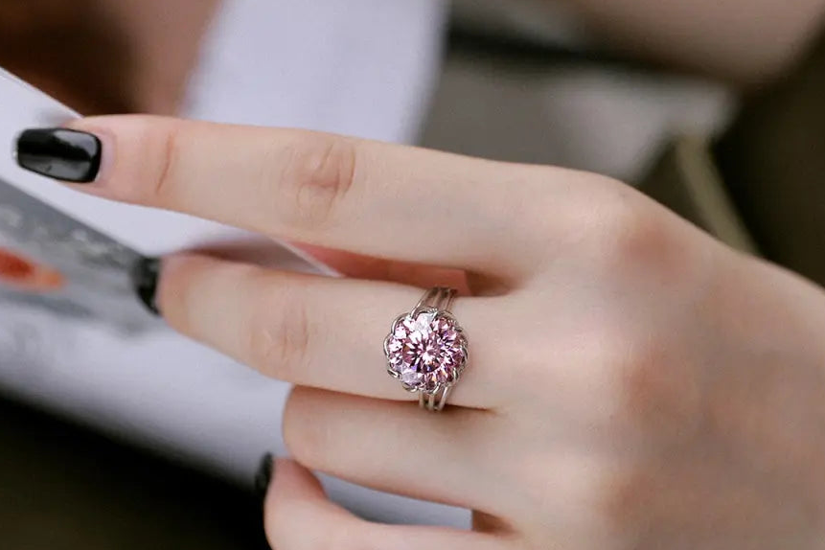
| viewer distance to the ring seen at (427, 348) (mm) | 284 |
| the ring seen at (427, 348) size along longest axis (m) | 0.020 |
